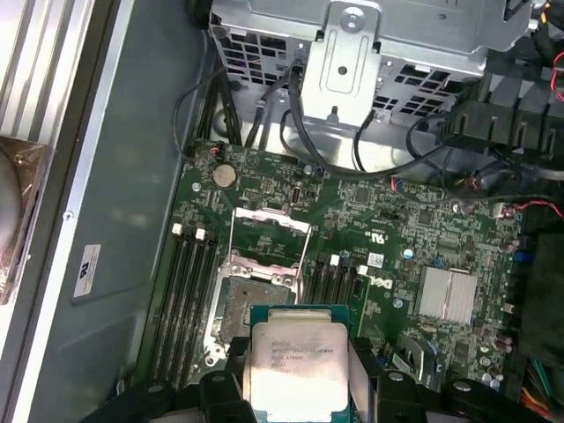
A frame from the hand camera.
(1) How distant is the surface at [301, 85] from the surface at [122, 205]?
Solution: approx 14 centimetres
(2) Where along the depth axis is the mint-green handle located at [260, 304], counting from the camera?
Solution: I can't spot any mint-green handle.
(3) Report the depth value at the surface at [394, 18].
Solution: Maybe 24 centimetres.
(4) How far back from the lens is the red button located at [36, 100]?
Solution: I don't see the red button anywhere in the frame.
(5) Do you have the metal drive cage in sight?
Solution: yes
